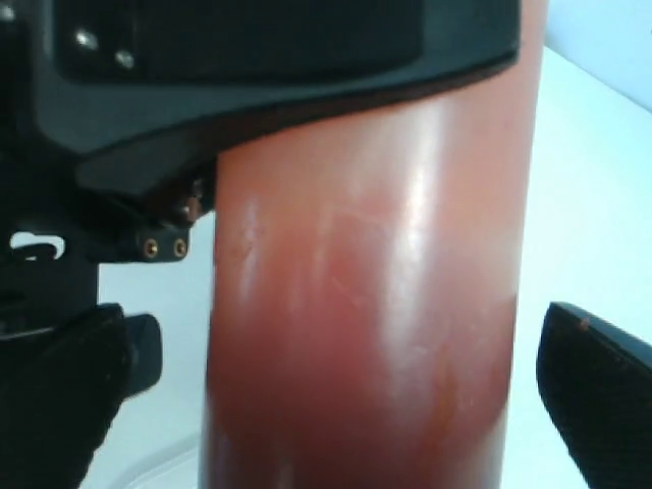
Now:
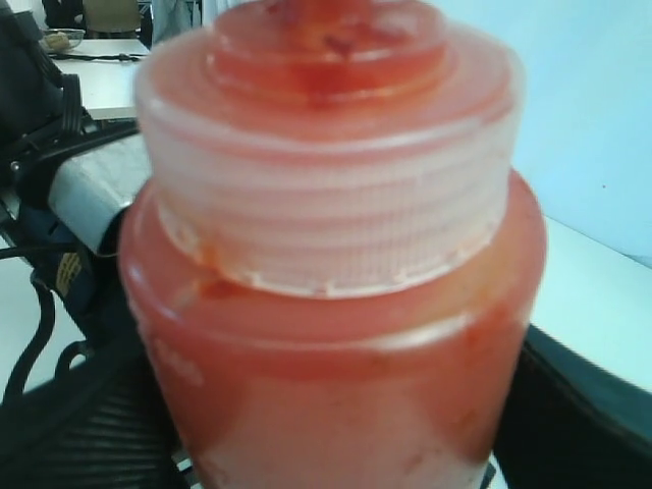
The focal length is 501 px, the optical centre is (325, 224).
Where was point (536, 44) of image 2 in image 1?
out of view
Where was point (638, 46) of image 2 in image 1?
out of view
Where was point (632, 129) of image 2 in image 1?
out of view
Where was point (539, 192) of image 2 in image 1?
[569, 32]
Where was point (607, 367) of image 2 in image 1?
[614, 305]
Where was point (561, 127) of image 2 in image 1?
out of view
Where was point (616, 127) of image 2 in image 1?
out of view
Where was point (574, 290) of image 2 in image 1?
[592, 186]
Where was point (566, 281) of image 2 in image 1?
[585, 172]
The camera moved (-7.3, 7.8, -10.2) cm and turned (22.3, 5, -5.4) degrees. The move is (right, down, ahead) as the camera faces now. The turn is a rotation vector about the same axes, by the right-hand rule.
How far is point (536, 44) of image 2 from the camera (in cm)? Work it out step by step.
In image 1: out of view, so can't triangulate
Depth by eye: about 58.2 cm
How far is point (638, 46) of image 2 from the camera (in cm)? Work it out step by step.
In image 1: out of view, so can't triangulate
Depth by eye: about 48.0 cm
